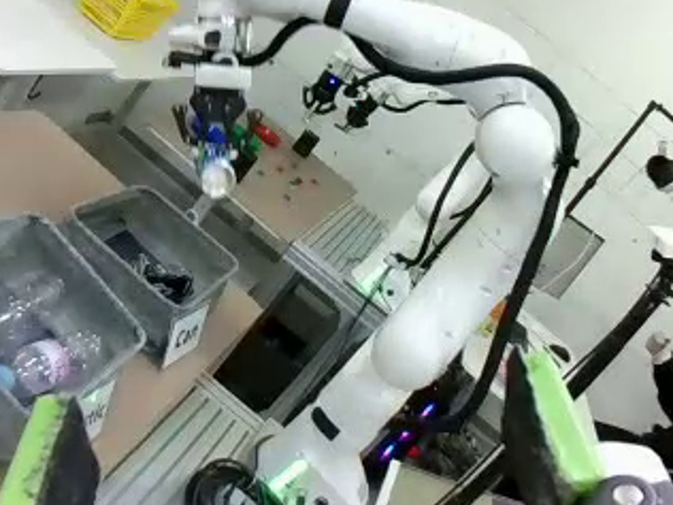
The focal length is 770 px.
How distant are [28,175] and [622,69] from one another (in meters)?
2.881

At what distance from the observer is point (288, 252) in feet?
6.965

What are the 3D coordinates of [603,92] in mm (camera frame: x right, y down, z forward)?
(1212, -693, 3286)

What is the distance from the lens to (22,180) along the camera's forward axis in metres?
1.060

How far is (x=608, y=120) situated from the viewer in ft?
10.881

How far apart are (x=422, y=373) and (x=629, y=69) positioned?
2.687 meters

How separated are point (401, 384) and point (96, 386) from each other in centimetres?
46.5

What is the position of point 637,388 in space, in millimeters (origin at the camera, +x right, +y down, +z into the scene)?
(1472, 675, 3547)

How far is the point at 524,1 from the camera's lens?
325.0 centimetres

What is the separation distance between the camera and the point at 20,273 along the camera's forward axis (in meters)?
0.894

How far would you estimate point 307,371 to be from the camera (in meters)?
2.427

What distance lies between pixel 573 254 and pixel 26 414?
248.5cm

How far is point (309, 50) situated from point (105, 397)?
279.8 cm

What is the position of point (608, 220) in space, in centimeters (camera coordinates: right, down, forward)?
(127.1, -13.2, 346.3)

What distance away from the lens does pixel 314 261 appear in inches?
84.14

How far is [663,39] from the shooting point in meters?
3.188

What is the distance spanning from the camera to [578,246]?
2840mm

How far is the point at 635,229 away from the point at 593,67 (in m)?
0.778
